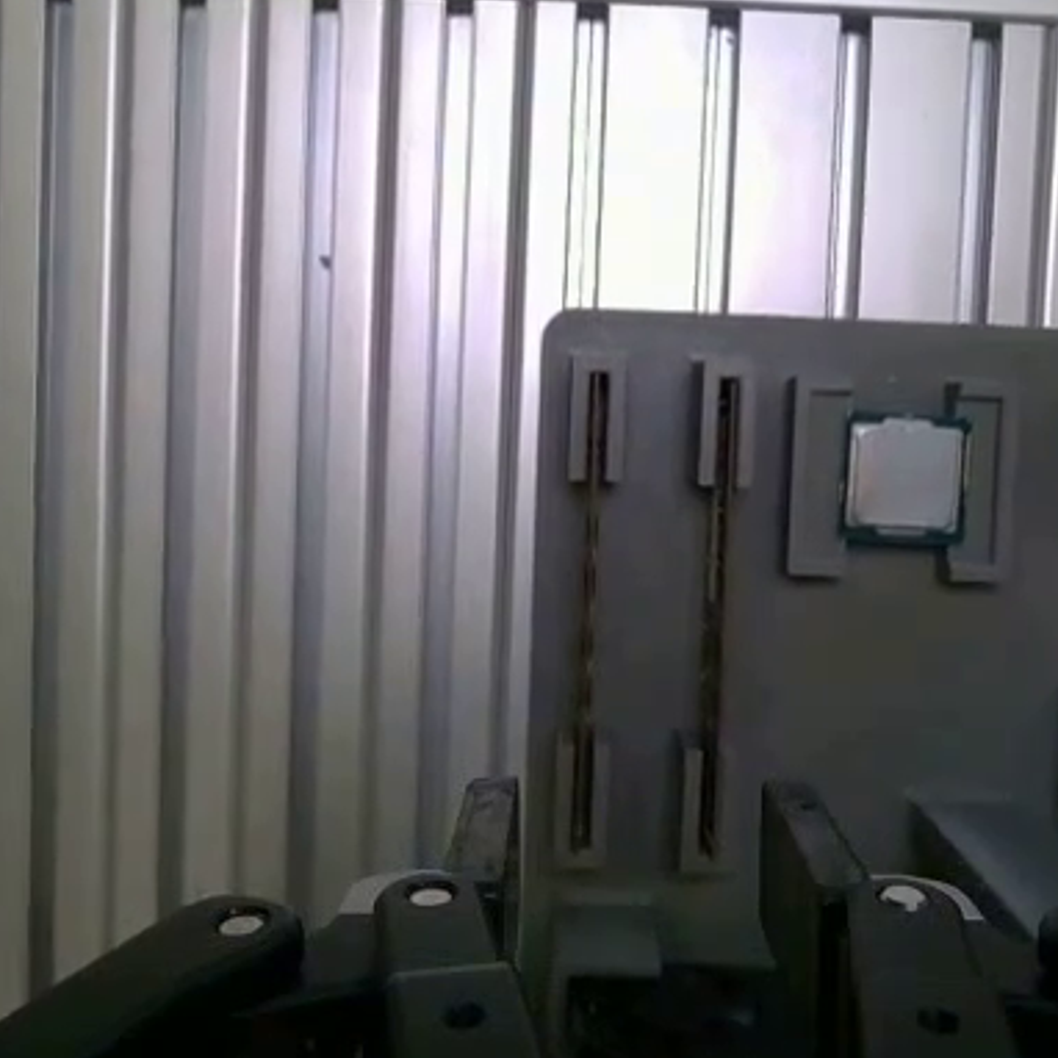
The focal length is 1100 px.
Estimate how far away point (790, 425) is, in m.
0.320
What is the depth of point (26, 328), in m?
0.328
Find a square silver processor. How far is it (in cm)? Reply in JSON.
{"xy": [904, 461], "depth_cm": 31.2}
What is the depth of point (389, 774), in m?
0.335
